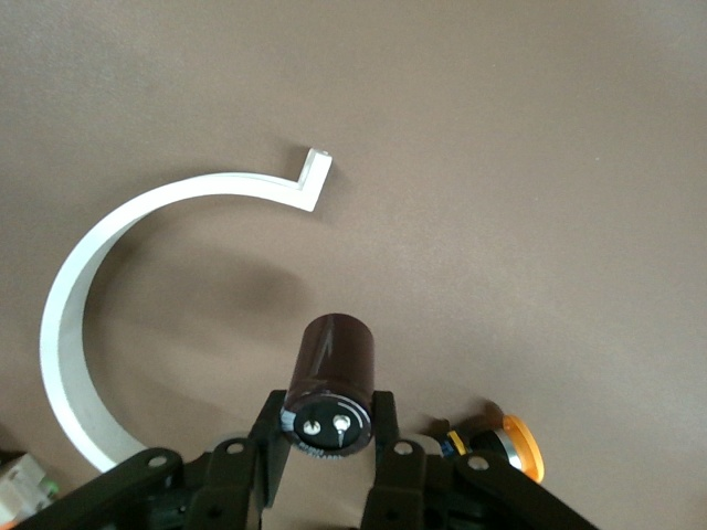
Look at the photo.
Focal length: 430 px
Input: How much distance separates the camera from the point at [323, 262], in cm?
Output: approximately 21.5 centimetres
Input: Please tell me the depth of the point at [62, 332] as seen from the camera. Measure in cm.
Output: approximately 17.5 centimetres
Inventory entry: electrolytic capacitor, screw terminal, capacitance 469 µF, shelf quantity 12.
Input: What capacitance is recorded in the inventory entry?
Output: The recorded capacitance is 469 µF.
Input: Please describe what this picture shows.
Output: The picture shows a black gripper at the lower edge holding a dark brown cylindrical component with two metal terminals above a plain brownish surface, with a white curved piece to the left, an orange-rimmed object to the right and a partly visible white object in the lower left corner.
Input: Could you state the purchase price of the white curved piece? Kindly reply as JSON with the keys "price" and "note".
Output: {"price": null, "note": "The price cannot be determined from the photo."}
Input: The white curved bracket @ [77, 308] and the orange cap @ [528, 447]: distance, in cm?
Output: approximately 23.6 centimetres
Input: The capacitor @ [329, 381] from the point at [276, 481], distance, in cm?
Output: approximately 3.7 centimetres
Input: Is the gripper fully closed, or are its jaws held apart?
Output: The jaws are held apart, with an object between them.
